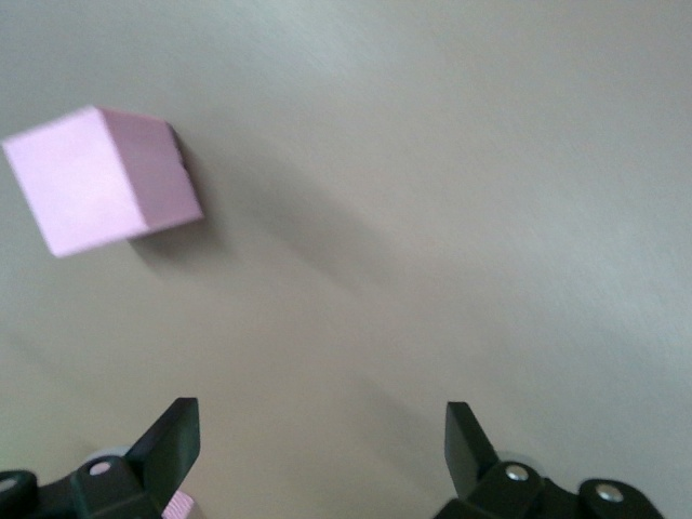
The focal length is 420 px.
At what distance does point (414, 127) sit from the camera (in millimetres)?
235

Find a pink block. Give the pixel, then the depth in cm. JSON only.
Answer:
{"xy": [103, 178], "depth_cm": 20.7}

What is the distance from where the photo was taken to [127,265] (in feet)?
0.932

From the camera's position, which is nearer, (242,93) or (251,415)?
(242,93)

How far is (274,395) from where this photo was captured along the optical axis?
28.9cm

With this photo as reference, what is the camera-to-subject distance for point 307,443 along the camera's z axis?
0.294 m

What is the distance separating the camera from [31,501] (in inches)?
3.82

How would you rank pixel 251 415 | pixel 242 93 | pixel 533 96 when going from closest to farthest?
pixel 533 96, pixel 242 93, pixel 251 415

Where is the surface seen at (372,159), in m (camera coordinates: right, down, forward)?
(0.013, -0.061, 0.243)

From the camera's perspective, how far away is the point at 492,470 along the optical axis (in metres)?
0.108

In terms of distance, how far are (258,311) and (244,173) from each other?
3.52 inches

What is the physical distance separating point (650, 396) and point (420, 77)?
0.231 m

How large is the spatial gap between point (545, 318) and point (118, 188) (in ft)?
0.805

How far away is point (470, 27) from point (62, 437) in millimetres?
407

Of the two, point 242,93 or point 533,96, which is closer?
point 533,96

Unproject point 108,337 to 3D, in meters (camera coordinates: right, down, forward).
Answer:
(-0.174, 0.053, 0.300)

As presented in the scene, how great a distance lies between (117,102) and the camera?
259mm

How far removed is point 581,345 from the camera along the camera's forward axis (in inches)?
9.79
